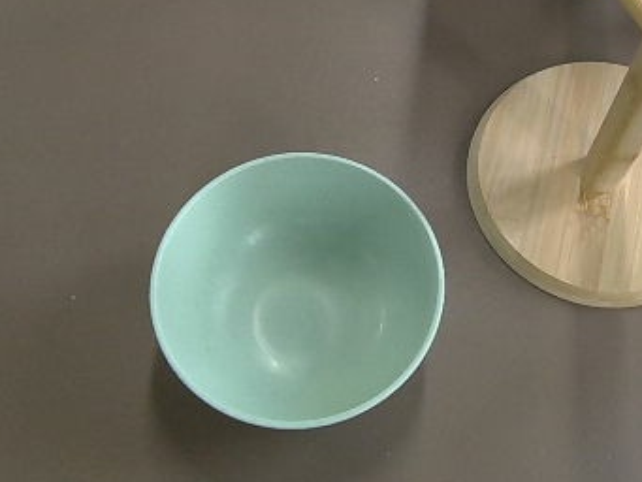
[INFO] the point at (x=44, y=435) distance to camera: 44.1 centimeters
[INFO] depth to the point at (x=454, y=353): 44.6 centimeters
[INFO] the point at (x=353, y=179) depth: 42.9 centimeters
[INFO] distance from camera to the point at (x=81, y=245): 47.9 centimeters
[INFO] the point at (x=629, y=29)/the point at (x=622, y=401) farther from lens: the point at (x=629, y=29)
[INFO] viewer distance to the point at (x=142, y=31): 53.0 centimeters
